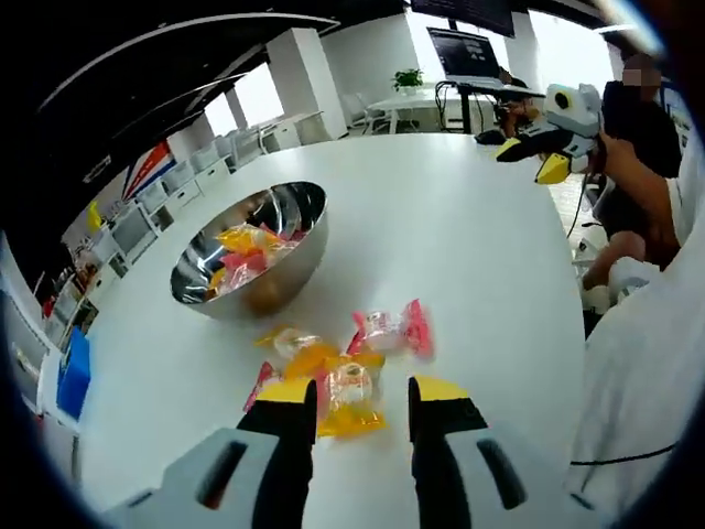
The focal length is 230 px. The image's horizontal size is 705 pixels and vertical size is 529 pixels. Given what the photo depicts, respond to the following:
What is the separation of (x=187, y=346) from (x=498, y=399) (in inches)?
13.90

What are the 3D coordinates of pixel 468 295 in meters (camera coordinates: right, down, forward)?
(0.103, 0.026, 0.204)

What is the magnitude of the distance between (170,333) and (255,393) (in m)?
0.234

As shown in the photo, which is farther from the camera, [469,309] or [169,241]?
[169,241]

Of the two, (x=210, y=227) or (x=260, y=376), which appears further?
(x=210, y=227)

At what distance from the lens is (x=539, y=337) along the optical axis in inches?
5.99

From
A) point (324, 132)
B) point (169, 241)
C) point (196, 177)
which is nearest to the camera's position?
point (169, 241)

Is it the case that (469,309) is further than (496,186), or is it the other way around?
(496,186)

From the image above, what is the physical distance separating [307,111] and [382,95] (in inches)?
61.28

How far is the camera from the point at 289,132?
2582 millimetres

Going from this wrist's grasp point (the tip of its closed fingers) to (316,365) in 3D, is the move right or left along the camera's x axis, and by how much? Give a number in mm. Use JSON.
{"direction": "left", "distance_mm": 33}

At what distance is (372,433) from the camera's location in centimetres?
13.9

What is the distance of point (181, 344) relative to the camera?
241 mm

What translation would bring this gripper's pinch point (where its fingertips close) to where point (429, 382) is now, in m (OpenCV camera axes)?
(0.032, 0.000, -0.034)

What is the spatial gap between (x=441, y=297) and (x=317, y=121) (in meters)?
3.924

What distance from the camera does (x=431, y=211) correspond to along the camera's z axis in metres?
0.316

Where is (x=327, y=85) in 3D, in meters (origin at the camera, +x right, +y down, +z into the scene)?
(-0.604, -3.298, 3.203)

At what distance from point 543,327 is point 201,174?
2.575m

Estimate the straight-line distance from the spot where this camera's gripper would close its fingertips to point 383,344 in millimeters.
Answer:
51

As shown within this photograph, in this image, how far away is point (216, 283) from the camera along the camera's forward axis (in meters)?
0.230

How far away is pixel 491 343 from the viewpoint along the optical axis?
0.542 ft

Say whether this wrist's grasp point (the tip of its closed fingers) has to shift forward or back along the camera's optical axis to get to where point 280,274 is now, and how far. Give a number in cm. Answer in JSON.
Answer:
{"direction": "forward", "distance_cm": 4.5}

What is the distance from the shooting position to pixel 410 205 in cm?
33.8

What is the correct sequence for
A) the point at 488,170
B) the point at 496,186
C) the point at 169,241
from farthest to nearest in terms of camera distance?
1. the point at 169,241
2. the point at 488,170
3. the point at 496,186

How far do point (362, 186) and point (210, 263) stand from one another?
298mm

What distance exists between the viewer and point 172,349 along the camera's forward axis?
23.7cm

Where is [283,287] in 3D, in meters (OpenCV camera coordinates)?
(-0.064, 0.015, 0.183)
